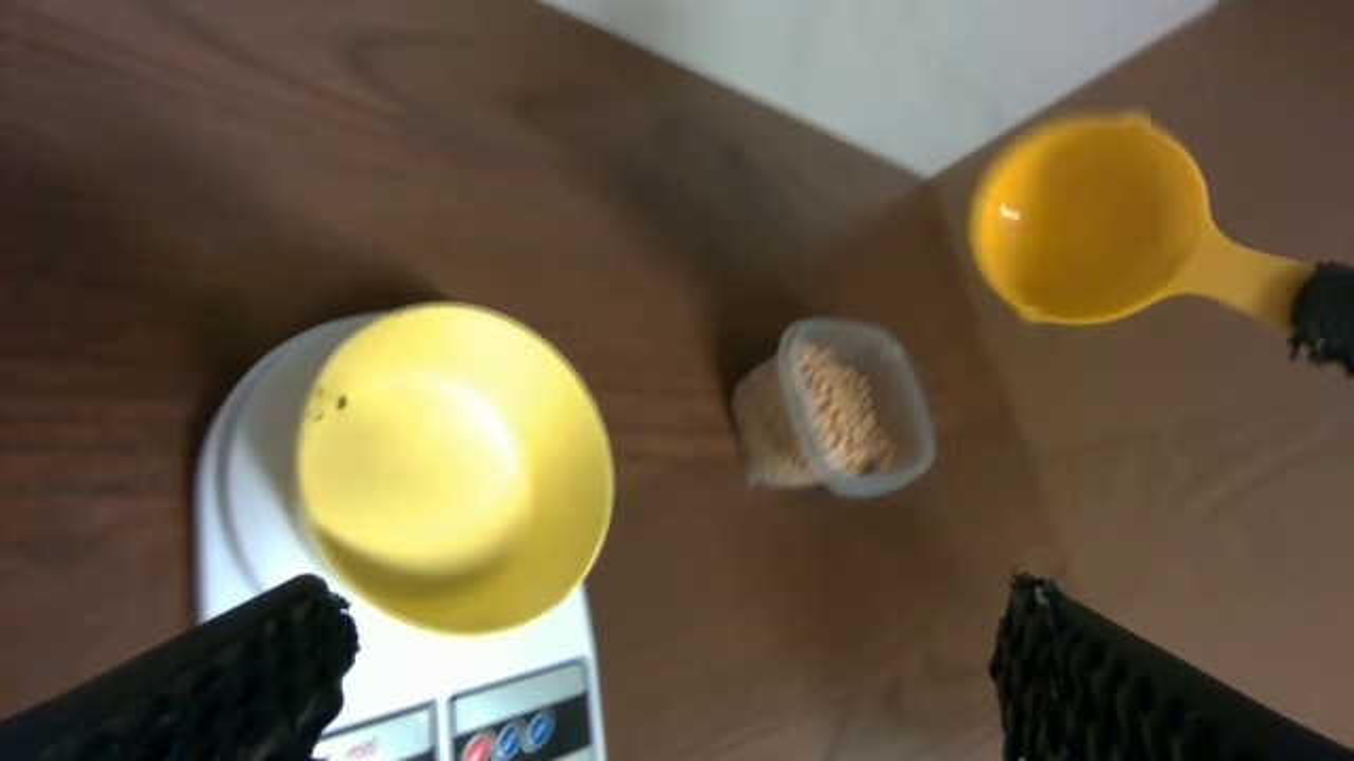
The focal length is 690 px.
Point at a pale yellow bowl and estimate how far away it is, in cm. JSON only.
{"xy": [453, 451], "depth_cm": 28.5}
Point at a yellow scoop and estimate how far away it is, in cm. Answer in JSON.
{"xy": [1096, 235], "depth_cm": 23.4}
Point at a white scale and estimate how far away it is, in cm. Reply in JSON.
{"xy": [491, 696], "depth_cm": 28.2}
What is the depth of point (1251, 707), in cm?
6.2
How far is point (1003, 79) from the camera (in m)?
0.763
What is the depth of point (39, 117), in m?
0.260
